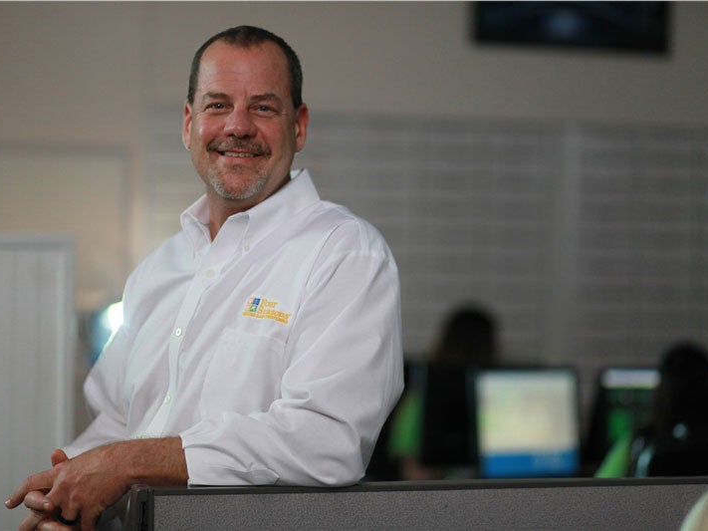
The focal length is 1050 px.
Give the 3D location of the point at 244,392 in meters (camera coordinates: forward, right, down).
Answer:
(1.40, -0.15, 0.17)

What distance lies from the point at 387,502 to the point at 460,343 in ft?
9.25

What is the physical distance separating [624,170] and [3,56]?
3.25 m

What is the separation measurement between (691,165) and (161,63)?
2862 mm

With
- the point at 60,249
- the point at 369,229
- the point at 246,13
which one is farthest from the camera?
the point at 246,13

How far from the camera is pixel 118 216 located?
16.9 ft

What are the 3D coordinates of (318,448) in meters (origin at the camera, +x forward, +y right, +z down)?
(1.22, -0.04, 0.21)

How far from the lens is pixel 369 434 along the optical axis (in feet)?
4.21

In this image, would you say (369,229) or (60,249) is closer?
(369,229)

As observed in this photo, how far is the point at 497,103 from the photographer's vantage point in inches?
217

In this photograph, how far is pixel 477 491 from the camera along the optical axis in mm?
1226

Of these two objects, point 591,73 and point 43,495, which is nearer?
point 43,495

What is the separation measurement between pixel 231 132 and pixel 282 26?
12.8 feet

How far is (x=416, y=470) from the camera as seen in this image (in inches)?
136

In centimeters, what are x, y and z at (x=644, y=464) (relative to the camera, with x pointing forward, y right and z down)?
(283, 78, 53)

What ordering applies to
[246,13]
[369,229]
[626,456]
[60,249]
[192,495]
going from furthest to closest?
[246,13] → [626,456] → [60,249] → [369,229] → [192,495]

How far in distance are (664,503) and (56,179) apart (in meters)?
4.29

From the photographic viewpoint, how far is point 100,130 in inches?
203

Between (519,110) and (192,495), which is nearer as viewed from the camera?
(192,495)

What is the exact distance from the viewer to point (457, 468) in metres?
3.43

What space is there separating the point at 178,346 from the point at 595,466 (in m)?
2.34

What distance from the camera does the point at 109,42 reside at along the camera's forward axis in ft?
17.0

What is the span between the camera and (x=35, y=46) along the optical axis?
510cm
